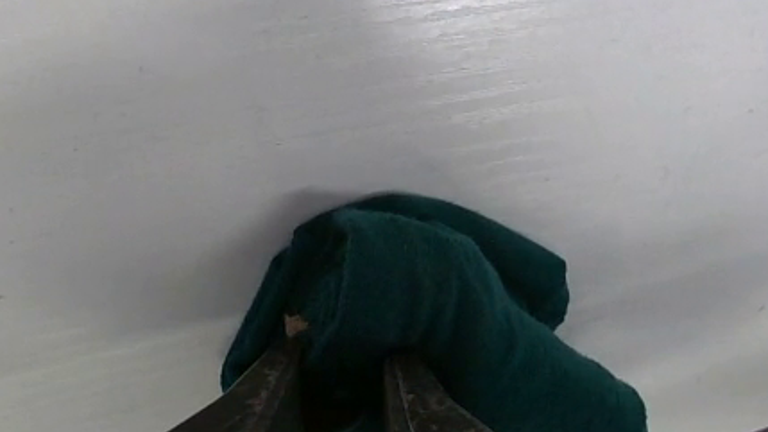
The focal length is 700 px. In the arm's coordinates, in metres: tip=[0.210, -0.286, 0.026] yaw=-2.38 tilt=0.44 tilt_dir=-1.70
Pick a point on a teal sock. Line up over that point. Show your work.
Teal sock: at (455, 339)
Spot straight below the gripper: (342, 353)
Gap right in the image ≈ 0.018 m
Gap up in the image ≈ 0.010 m
Image right, in the arm's axes = (cos(yaw), sin(yaw)) = (cos(-2.38), sin(-2.38)) = (-0.724, -0.690)
Image up, in the arm's axes = (-sin(yaw), cos(yaw)) = (0.690, -0.724)
Move = gap right × image right + gap up × image up = 0.018 × (-0.724, -0.690) + 0.010 × (0.690, -0.724) = (-0.006, -0.020) m
New position = tip + move = (0.210, -0.286) + (-0.006, -0.020) = (0.204, -0.306) m
Length of the move = √((-0.006)² + (-0.020)²) = 0.021 m
Lined up before moving (within 0.02 m)? 0.021 ≥ 0.02, so no
